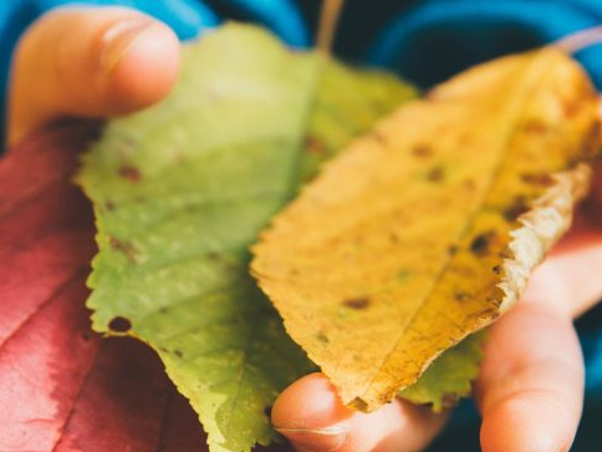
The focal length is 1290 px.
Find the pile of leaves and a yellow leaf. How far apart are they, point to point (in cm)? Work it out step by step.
Pile of leaves: at (219, 284), depth ~ 17.4 cm
Yellow leaf: at (432, 221), depth ~ 18.2 cm
Gap in the image plane ~ 3.2 cm
Depth gap = 18.2 - 17.4 = 0.8 cm
Distance = sqrt(gap in the image plane**2 + depth gap**2) = sqrt(3.2**2 + 0.8**2) = 3.3 cm
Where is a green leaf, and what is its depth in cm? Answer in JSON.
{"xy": [217, 212], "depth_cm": 18.3}
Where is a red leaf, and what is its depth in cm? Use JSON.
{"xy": [40, 389], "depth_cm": 16.4}
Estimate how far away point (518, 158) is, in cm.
18.9
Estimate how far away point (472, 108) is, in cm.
20.3
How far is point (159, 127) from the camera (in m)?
0.193
